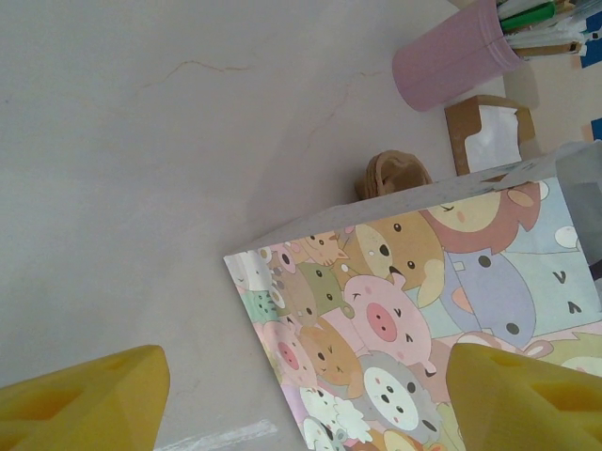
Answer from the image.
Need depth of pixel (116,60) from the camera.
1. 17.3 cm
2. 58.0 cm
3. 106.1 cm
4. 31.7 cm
4
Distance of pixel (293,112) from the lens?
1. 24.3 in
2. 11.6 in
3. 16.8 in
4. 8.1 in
3
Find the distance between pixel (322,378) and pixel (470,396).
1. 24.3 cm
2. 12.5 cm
1
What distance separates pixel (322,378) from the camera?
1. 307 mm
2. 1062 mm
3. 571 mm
1
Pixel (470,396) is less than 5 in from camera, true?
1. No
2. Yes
2
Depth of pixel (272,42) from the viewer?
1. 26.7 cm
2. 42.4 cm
2
